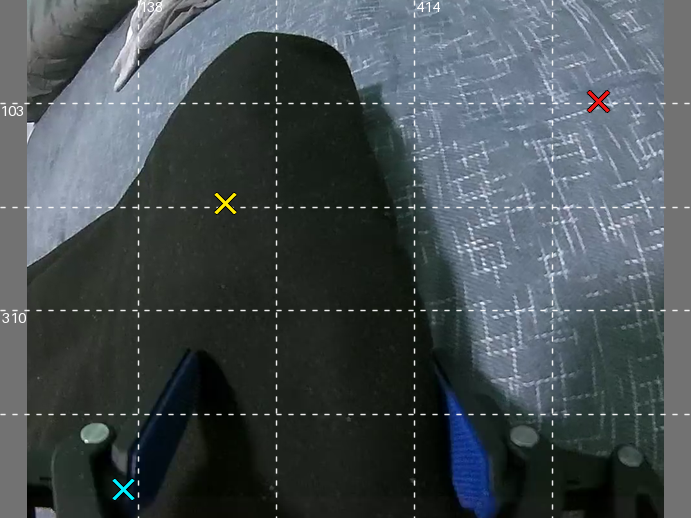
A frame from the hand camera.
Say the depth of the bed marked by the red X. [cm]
11.7
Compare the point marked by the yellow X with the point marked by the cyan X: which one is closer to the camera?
point marked by the cyan X
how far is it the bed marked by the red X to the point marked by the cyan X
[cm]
18.2
